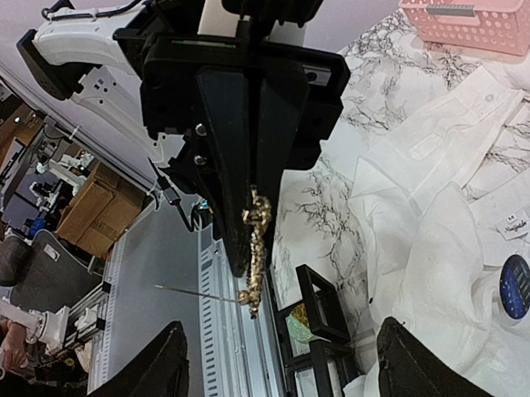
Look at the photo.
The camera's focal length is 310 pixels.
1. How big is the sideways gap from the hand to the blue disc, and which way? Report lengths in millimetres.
right: 154 mm
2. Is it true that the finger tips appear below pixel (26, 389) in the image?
no
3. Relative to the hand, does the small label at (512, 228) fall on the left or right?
right
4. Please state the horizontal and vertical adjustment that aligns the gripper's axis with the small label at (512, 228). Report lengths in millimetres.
right: 216 mm; down: 52 mm
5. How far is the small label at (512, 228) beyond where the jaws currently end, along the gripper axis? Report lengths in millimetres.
roughly 125 mm
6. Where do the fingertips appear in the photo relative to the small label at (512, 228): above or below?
below
